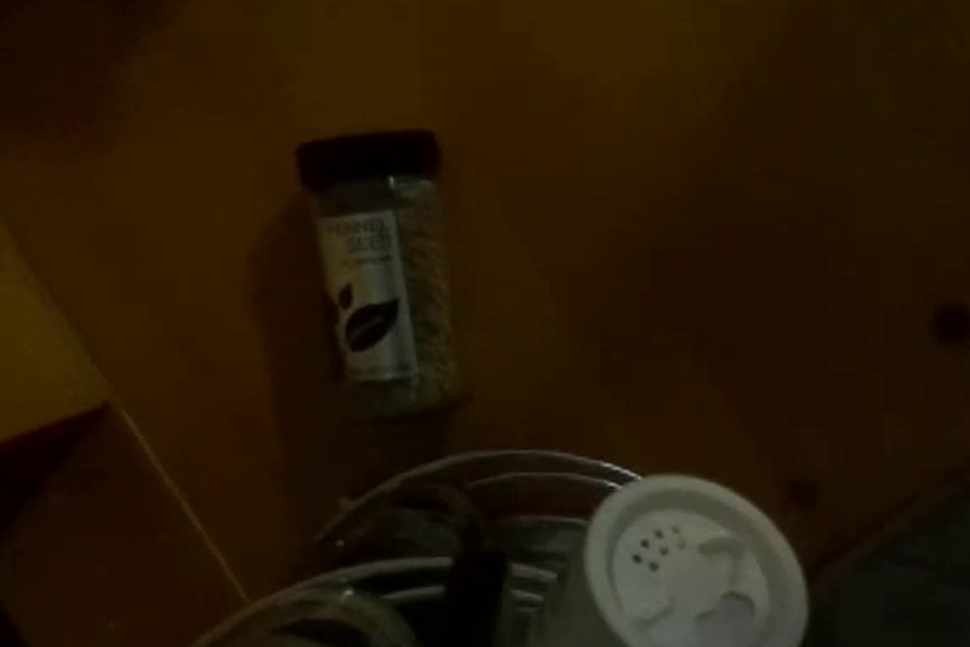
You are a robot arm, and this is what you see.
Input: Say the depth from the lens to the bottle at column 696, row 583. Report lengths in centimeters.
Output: I'd estimate 21 centimeters.
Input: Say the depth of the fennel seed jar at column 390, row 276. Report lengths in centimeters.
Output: I'd estimate 39 centimeters.
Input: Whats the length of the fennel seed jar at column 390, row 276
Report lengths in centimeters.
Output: I make the fennel seed jar at column 390, row 276 about 9 centimeters.
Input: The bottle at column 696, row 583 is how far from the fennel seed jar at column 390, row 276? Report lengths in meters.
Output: They're about 0.21 meters apart.
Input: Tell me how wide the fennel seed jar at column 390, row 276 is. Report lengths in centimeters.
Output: I'd put it at 4 centimeters.
